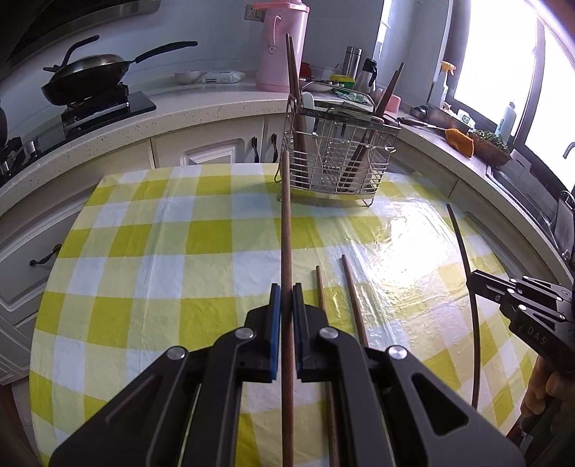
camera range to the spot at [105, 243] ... 228 millimeters
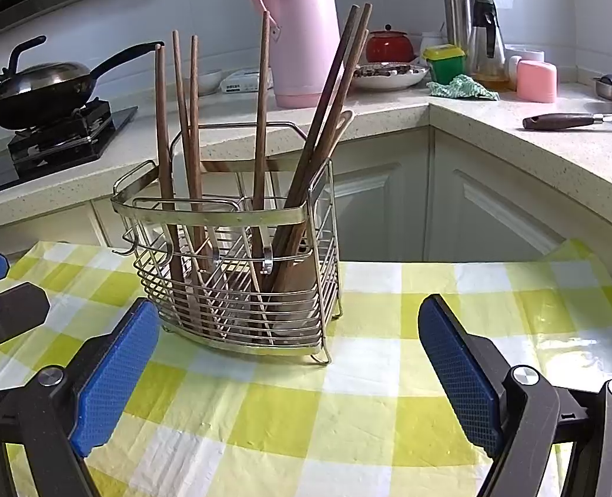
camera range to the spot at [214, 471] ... 210 millimeters
